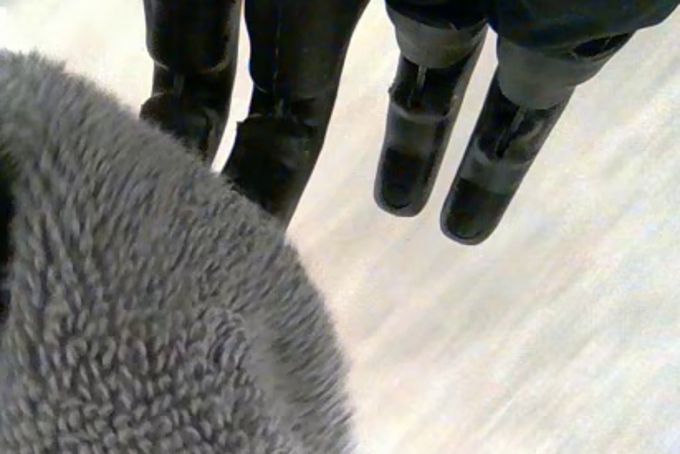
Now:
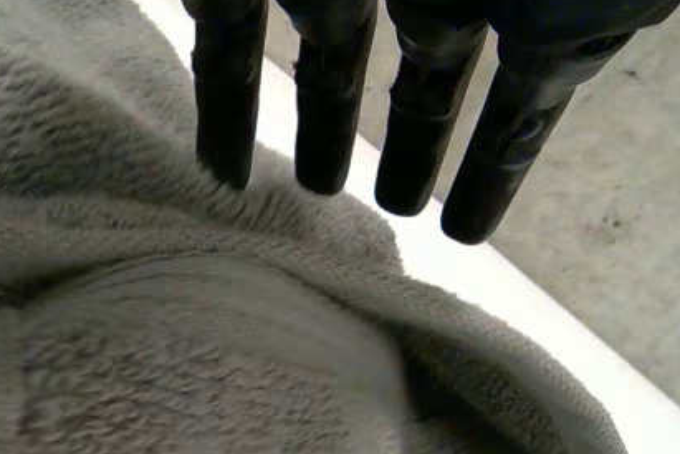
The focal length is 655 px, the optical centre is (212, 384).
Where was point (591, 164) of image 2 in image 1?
[377, 415]
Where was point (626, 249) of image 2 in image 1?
out of view
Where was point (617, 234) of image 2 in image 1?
out of view
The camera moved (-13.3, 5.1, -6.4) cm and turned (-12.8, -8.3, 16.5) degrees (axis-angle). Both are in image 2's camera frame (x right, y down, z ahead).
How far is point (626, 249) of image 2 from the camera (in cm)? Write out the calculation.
In image 1: out of view, so can't triangulate
Depth ≈ 54.6 cm
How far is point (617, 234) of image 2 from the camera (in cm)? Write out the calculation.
In image 1: out of view, so can't triangulate
Depth ≈ 54.8 cm
